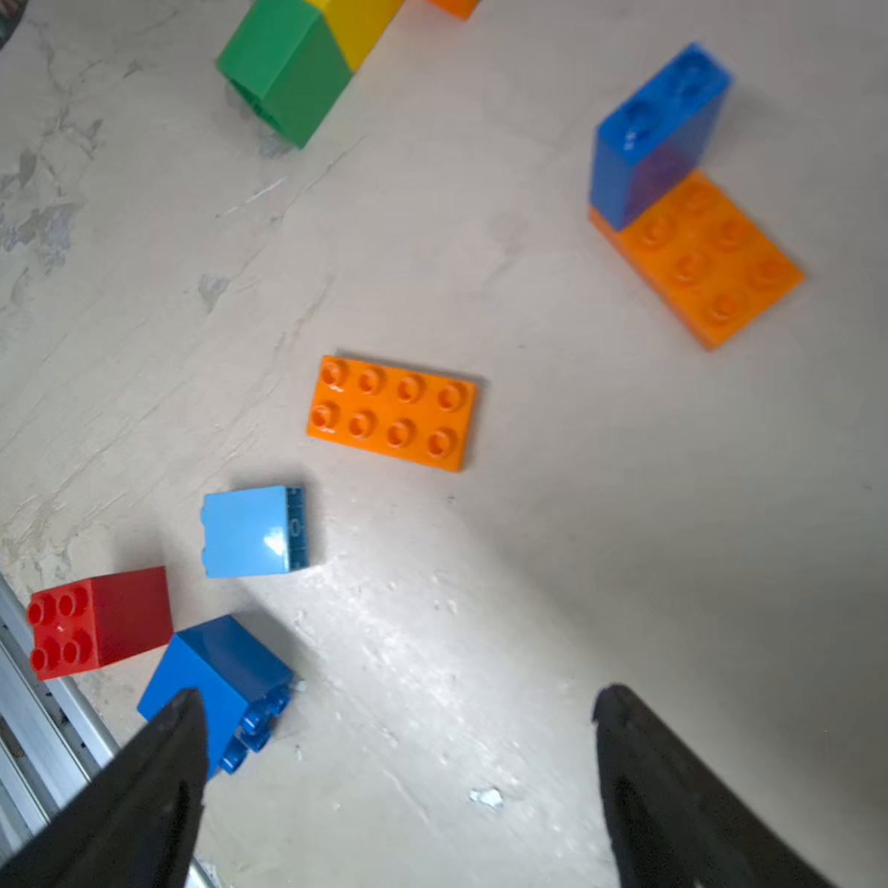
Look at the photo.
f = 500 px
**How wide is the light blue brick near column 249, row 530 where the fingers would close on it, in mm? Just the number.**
41

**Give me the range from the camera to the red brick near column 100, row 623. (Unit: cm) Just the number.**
19.0

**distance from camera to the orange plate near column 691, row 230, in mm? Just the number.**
166

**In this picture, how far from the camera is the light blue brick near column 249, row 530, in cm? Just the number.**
19.7

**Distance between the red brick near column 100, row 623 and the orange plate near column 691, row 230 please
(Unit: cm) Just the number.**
24.9

